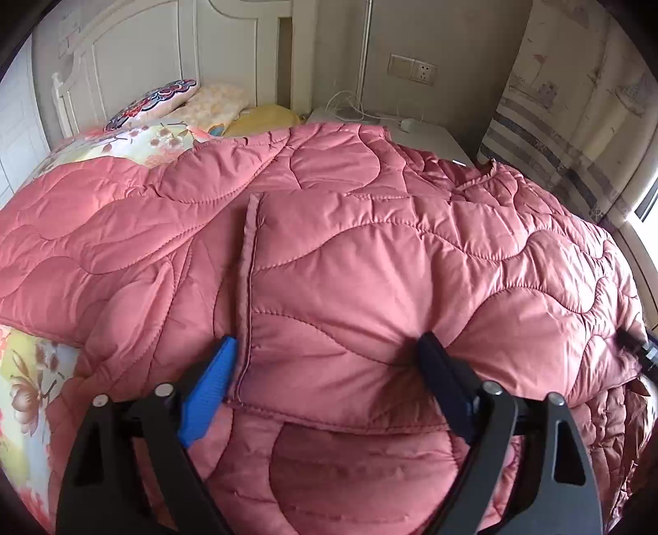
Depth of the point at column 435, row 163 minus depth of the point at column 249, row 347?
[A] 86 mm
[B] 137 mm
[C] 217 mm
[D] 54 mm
B
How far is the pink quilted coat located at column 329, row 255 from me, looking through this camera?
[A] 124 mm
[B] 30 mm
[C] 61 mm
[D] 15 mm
A
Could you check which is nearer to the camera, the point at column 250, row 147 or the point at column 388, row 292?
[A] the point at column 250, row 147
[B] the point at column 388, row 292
B
